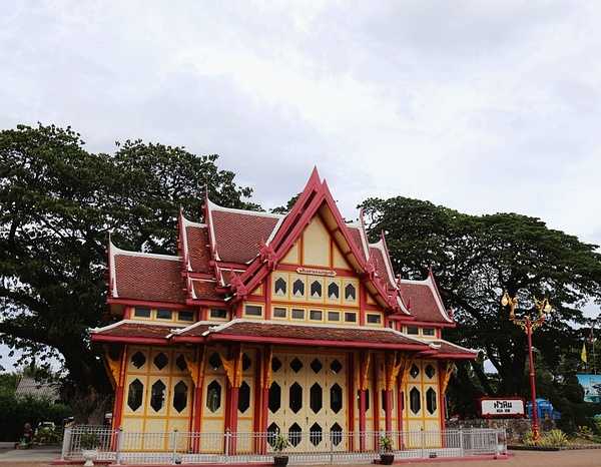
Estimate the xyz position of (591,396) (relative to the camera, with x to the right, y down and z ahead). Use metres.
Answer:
(16.87, 9.43, 33.53)

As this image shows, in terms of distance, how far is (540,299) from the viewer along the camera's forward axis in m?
36.3

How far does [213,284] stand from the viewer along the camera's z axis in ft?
68.8

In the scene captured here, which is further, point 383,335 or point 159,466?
point 383,335

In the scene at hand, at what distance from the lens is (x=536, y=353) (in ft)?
131

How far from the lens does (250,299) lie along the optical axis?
19922 millimetres

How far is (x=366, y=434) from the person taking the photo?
1931cm

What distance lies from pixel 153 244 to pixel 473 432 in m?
18.0

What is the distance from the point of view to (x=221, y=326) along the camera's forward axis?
18.2 m

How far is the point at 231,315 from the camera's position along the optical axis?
20297 millimetres

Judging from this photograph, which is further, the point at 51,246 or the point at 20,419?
the point at 20,419

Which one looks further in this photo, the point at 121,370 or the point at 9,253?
the point at 9,253

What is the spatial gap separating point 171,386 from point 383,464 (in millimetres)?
7266

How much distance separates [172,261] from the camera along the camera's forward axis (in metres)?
22.8

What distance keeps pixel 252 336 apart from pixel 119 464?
5082 mm

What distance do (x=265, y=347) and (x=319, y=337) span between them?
1.75 meters

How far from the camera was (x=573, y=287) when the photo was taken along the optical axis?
35.9 meters

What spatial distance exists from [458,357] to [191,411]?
10.5 m

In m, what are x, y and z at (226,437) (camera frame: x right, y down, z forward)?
(-2.15, 5.95, 16.88)

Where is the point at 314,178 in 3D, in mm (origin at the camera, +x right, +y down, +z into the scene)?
(499, -2013, 21328)

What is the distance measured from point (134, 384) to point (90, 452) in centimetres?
313

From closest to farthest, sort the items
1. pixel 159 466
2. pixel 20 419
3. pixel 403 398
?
pixel 159 466 < pixel 403 398 < pixel 20 419

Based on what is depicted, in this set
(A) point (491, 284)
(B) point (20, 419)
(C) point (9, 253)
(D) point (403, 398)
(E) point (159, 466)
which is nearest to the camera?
(E) point (159, 466)
